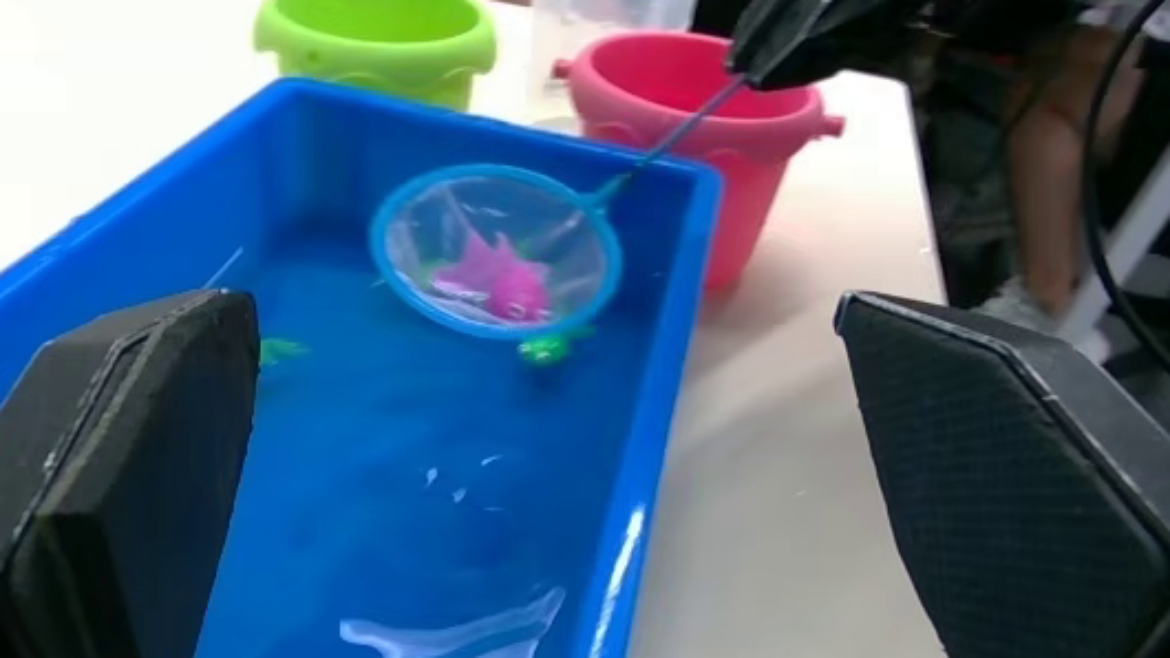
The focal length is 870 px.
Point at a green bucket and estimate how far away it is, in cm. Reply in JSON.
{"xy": [405, 51], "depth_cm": 36.6}
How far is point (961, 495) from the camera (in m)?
0.075
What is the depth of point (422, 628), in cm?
23.4
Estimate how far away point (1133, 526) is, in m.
0.057
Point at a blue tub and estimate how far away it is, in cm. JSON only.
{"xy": [413, 641], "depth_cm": 23.1}
